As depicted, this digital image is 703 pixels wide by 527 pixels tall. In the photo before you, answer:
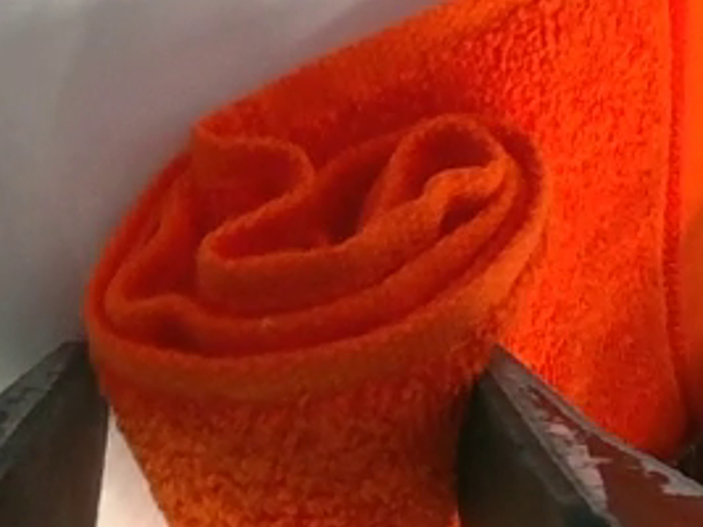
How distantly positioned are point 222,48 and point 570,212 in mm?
65

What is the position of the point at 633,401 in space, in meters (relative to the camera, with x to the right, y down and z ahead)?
(0.050, 0.025, 0.208)

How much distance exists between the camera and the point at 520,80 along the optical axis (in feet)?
0.52

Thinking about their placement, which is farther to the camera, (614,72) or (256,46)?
(614,72)

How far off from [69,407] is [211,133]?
0.126ft

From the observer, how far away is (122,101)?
0.13m

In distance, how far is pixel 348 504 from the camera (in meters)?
0.14

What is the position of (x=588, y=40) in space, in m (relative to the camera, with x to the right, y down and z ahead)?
(0.033, -0.032, 0.163)

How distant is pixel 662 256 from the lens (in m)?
0.20

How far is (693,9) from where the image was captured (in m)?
0.17

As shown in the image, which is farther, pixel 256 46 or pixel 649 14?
pixel 649 14

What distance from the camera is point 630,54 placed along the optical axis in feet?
0.56

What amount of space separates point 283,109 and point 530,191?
0.106 feet

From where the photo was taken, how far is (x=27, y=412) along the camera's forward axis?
0.11 metres

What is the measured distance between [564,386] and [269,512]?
74mm

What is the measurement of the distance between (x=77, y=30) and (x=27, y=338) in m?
0.04

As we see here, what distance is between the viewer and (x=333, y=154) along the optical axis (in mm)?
145

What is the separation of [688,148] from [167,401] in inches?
4.06

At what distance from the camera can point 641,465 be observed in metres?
0.10

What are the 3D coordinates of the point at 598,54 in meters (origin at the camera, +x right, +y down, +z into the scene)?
(0.035, -0.030, 0.165)
